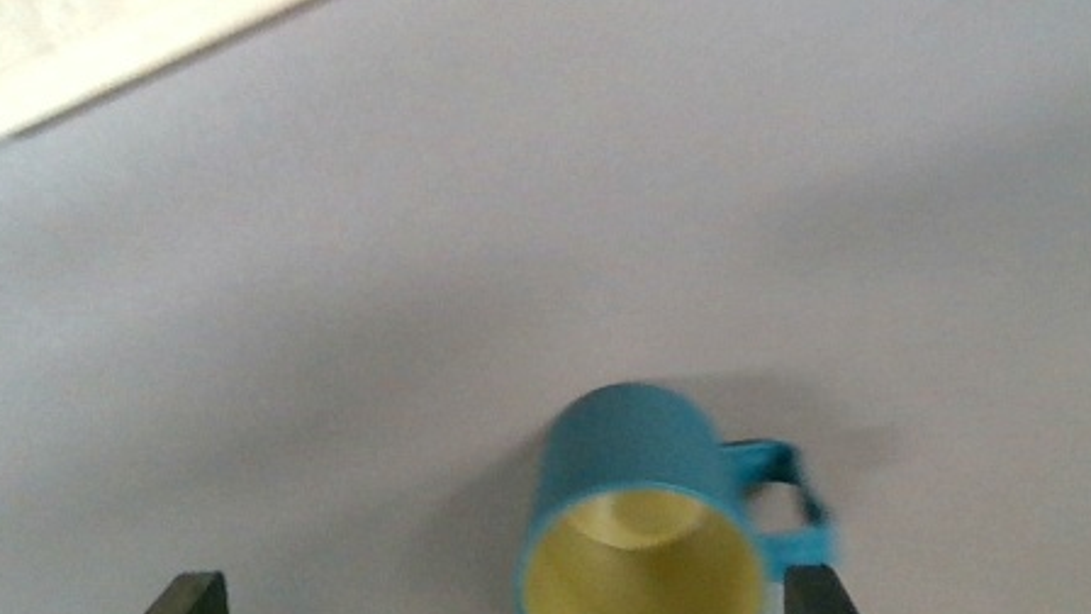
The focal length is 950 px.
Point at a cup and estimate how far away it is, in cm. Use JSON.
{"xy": [646, 578], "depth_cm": 36.3}
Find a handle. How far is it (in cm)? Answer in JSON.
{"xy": [765, 461], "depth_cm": 37.1}
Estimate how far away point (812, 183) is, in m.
0.36
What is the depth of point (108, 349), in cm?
38.1
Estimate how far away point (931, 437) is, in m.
0.38
